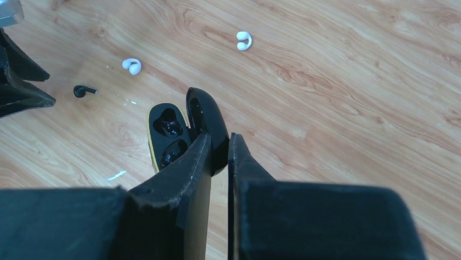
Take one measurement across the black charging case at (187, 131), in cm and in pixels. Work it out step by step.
Real size ≈ 4.5 cm
Opposite edges: (148, 131), (227, 131)
Apparent size = 227 − 148 = 79 px
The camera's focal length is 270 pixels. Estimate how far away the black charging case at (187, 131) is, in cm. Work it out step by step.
Distance = focal length × real size ÷ apparent size = 270 × 4.5 ÷ 79 = 15.4 cm
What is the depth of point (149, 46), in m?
0.41
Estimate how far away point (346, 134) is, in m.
0.38
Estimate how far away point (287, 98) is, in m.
0.39
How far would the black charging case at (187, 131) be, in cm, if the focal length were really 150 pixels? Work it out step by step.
Distance = focal length × real size ÷ apparent size = 150 × 4.5 ÷ 79 = 8.5 cm
